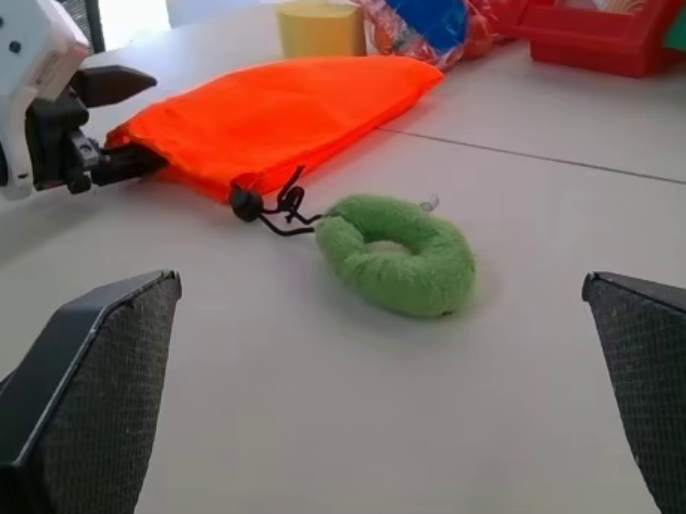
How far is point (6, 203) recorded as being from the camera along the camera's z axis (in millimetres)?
378

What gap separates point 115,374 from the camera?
0.073 meters

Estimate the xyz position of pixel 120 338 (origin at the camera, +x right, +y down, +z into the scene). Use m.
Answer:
(-0.029, 0.011, 0.076)

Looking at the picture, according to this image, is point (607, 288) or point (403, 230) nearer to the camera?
point (607, 288)

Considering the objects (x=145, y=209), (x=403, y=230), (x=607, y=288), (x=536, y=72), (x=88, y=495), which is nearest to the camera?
(x=88, y=495)

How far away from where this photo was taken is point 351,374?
0.669 feet

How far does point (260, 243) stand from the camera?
28.7cm

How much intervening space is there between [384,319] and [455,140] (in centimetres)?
17.3

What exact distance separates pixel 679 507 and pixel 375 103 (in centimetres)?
34.5

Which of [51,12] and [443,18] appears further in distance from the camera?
[443,18]

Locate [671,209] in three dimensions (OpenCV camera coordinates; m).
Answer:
(0.145, -0.021, 0.263)

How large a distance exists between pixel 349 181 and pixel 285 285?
9.9 centimetres

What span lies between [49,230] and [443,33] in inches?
13.01

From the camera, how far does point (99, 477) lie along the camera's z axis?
6.7 cm

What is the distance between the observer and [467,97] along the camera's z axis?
426 mm

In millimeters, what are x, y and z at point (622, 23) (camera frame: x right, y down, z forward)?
(194, -162, 412)

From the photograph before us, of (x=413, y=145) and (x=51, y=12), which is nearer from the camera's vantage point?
(x=51, y=12)

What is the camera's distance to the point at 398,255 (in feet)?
0.759

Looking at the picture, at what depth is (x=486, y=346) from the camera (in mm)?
205

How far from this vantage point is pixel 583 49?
43.7 centimetres

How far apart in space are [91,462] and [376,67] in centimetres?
39.2

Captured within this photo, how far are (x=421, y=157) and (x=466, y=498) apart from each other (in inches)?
8.98

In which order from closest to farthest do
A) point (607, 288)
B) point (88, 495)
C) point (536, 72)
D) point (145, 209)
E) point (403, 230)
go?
point (88, 495)
point (607, 288)
point (403, 230)
point (145, 209)
point (536, 72)
